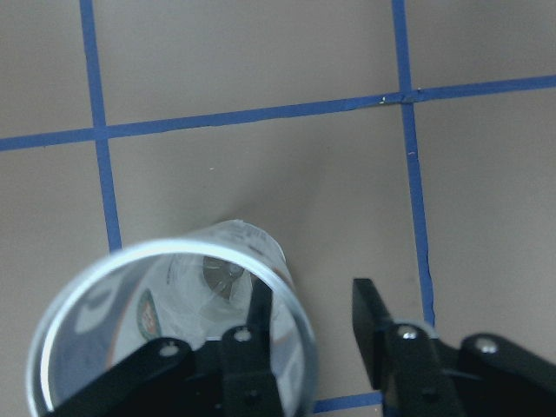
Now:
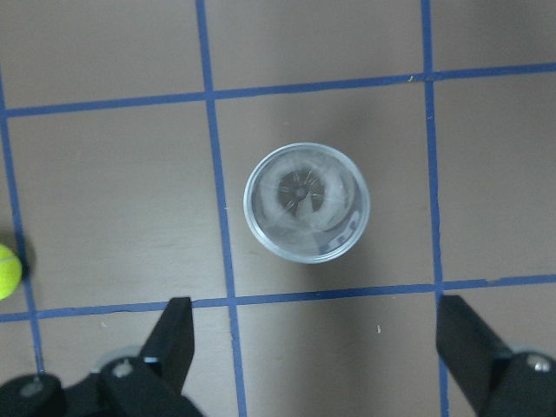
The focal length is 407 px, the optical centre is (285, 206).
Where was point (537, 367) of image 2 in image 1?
on the gripper
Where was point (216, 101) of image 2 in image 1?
[111, 140]
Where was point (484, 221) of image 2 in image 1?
[497, 294]
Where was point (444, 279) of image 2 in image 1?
hidden
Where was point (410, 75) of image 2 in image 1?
[382, 95]
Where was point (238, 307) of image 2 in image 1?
out of view
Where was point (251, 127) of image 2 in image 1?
[162, 175]
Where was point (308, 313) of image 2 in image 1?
out of view
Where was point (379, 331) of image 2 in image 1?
out of view
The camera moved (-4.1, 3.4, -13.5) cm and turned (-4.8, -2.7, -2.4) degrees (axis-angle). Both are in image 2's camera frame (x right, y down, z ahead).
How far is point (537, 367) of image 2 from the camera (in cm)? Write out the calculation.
Match in image 1: it moves with the camera, so can't triangulate
Estimated depth ≈ 9.6 cm
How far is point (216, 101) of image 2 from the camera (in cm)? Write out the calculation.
Match in image 1: (111, 140)
Lens distortion: small
Corrected for the turn = (111, 140) rotated by (4.8, 2.7, 2.4) degrees = (134, 99)
Parallax in x = 134 - 216 = -82 px
Pixels from centre = 134 - 285 = -151 px
Depth = (focal length · move right - pixels from centre · move ahead) / parallax = (407 · (-4.1) - (-151) · (-13.5)) / (-82) = (-1668.7 - 2038.5) / (-82) = -3707.2 / (-82) = 45.2 cm
